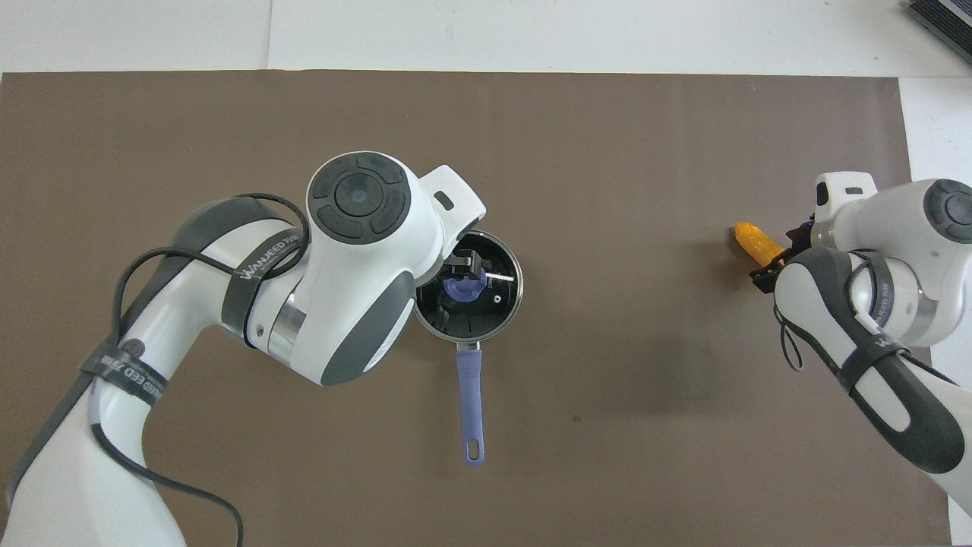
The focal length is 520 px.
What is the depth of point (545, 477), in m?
0.841
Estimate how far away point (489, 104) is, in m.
0.928
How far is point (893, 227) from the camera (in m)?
0.558
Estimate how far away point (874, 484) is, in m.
0.845
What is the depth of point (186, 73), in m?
0.930
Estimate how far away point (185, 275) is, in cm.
34.7
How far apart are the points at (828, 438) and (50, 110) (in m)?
1.451
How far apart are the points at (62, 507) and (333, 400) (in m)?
0.549
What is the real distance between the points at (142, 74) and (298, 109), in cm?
28.8
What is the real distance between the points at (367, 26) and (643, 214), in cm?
59.9
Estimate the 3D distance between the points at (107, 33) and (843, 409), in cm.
143.5
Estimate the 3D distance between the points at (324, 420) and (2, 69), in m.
0.861
